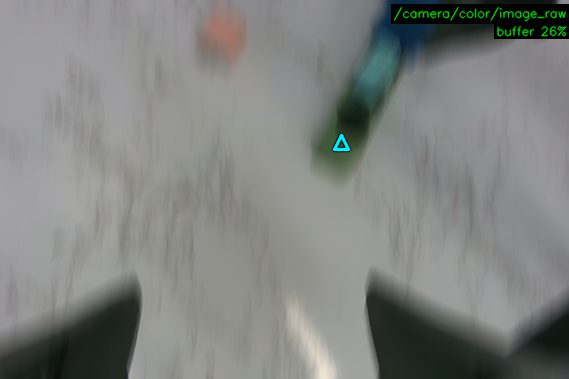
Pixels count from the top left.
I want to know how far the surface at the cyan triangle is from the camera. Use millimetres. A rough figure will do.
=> 413 millimeters
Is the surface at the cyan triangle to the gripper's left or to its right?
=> Right
